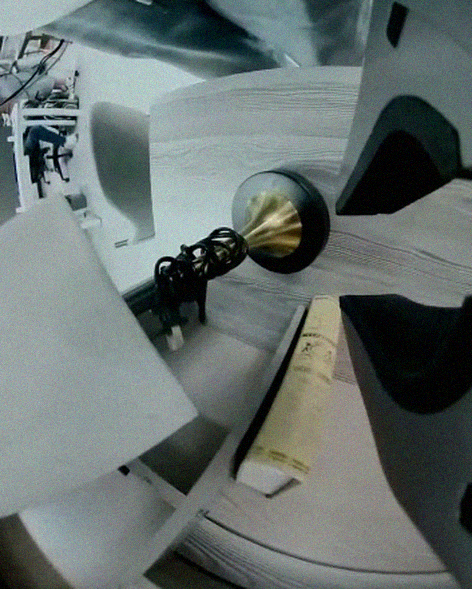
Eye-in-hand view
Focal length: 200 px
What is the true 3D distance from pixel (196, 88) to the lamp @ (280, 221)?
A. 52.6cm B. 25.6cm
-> B.
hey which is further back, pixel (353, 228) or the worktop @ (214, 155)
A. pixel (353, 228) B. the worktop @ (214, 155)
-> B.
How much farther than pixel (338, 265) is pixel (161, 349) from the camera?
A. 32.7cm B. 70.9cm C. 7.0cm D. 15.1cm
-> D.
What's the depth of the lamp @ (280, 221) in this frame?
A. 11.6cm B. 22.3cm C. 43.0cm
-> B.
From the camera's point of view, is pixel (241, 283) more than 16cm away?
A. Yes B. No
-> A.
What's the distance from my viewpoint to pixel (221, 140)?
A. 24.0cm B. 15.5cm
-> A.
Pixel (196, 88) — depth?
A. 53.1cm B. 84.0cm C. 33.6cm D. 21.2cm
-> D.
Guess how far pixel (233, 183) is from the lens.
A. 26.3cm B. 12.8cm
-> A.
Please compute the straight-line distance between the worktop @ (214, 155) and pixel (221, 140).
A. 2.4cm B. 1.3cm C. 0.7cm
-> A.
